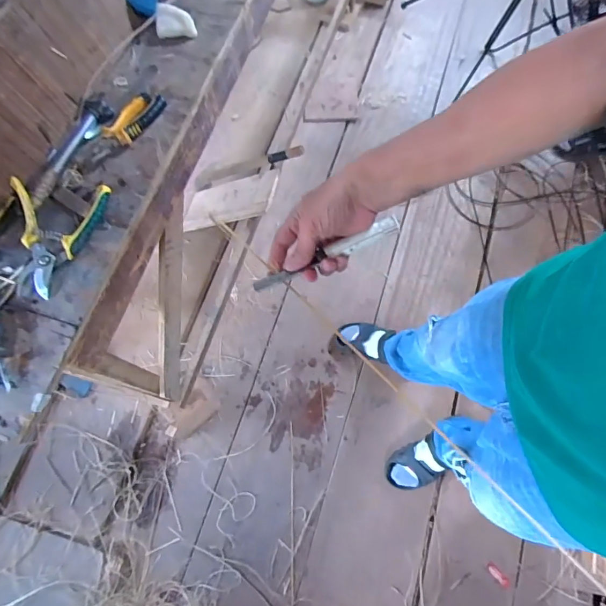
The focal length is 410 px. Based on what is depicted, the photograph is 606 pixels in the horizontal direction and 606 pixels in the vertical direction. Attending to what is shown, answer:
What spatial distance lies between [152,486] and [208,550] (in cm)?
23.8

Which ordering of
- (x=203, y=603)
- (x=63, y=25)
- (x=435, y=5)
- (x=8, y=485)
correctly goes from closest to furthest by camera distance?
(x=63, y=25) → (x=203, y=603) → (x=8, y=485) → (x=435, y=5)

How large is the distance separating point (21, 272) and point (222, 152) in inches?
43.20

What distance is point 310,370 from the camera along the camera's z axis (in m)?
1.259

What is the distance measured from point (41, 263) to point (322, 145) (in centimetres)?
111.0

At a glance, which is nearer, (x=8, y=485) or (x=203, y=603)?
(x=203, y=603)

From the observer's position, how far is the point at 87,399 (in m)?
1.226

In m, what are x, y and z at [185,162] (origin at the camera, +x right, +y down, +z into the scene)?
(-0.207, -0.249, 0.737)

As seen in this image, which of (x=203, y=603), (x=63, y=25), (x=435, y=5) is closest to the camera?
(x=63, y=25)

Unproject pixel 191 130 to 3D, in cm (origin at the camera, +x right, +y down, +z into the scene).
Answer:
(-19.1, -29.8, 72.0)

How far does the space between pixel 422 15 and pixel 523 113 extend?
1.635m

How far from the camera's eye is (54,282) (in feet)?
1.996

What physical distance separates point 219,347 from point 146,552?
0.595 metres

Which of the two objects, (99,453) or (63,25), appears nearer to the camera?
(63,25)

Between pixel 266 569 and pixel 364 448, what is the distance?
41.5cm

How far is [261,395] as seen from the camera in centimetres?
123.5

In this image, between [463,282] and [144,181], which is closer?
[144,181]

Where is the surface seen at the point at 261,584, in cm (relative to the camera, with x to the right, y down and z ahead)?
(-10.9, 75.0, 107.0)

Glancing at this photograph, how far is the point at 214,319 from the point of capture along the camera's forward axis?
1.153 meters

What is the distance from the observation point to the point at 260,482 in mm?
1157

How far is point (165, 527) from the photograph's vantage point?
3.702ft

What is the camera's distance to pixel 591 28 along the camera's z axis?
31.7cm

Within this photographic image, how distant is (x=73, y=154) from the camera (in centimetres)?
68.0
